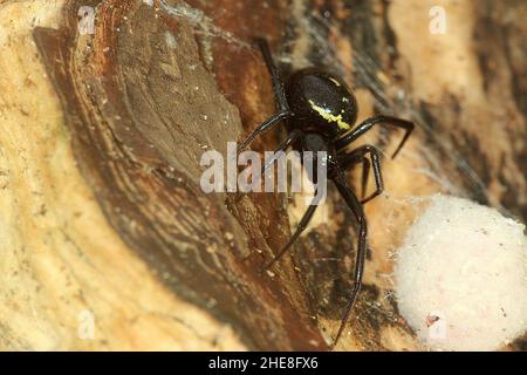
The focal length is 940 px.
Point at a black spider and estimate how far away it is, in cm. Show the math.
Pixel: (330, 135)
Endpoints: (265, 41), (340, 336)
Apparent size = √((340 − 265)² + (336 − 41)²) = 304 px
Real size ≈ 2.7 cm
Depth = focal length × real size ÷ apparent size = 940 × 2.7 ÷ 304 = 8.3 cm
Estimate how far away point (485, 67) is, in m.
0.090
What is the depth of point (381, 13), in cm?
9.0
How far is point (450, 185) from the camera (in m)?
0.087
